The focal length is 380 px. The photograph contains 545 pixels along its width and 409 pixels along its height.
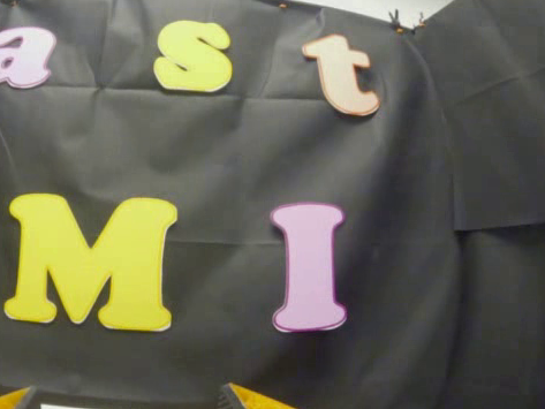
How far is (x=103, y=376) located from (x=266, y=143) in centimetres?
65.4

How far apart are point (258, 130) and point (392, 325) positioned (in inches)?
22.47

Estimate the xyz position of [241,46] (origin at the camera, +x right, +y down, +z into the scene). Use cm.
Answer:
(-4.4, -46.9, 92.7)

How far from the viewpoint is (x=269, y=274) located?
0.751 meters

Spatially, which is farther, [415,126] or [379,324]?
[415,126]

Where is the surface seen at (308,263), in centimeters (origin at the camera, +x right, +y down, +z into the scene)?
(7.6, 13.0, 76.7)

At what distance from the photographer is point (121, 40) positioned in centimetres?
84.7

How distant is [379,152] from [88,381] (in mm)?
843

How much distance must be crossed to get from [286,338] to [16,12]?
1.223 meters

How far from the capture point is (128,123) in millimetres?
780

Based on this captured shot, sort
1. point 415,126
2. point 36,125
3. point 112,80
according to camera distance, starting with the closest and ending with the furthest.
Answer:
point 36,125
point 112,80
point 415,126

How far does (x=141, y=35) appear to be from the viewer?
86.9 centimetres

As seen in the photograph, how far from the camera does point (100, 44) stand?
2.735 feet

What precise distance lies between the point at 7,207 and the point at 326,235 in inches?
26.46

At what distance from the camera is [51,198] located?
2.195 feet

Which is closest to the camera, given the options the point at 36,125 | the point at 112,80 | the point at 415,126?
the point at 36,125

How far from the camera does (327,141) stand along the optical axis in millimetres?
864

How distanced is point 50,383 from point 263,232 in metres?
0.559

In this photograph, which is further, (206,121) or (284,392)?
(206,121)

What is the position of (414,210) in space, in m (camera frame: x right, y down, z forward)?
(0.345, 0.003, 0.863)

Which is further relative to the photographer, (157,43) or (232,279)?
(157,43)

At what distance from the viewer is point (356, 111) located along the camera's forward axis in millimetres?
898

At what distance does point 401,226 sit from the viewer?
0.844m
